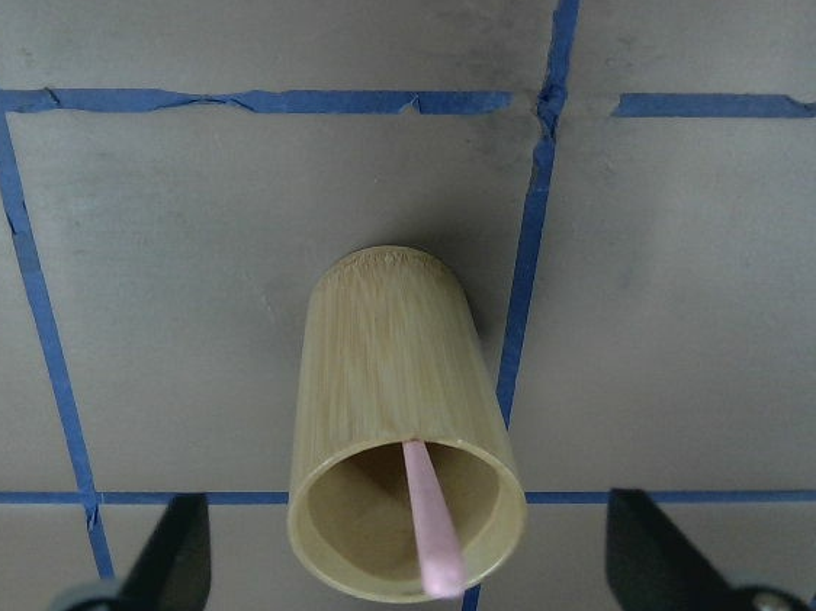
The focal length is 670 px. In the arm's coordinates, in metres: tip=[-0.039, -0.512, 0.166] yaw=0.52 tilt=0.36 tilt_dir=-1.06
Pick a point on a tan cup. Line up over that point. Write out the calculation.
Tan cup: at (391, 370)
Spot straight below the gripper: (401, 468)
Gap right in the picture ≈ 0.000 m
Gap up in the picture ≈ -0.012 m, ignoring height (the point only appears above the landing spot because of the viewpoint)
Picture right, in the arm's axes = (cos(yaw), sin(yaw)) = (cos(0.52), sin(0.52)) = (0.868, 0.497)
Picture up, in the arm's axes = (-sin(yaw), cos(yaw)) = (-0.497, 0.868)
Move = gap right × picture right + gap up × picture up = 0.000 × (0.868, 0.497) + (-0.012) × (-0.497, 0.868) = (0.006, -0.010) m
Goal = tip + move = (-0.039, -0.512) + (0.006, -0.010) = (-0.033, -0.522) m
Length of the move = √(0.006² + (-0.010)²) = 0.012 m
Already lined up (within 0.02 m)? 0.012 < 0.02, so yes
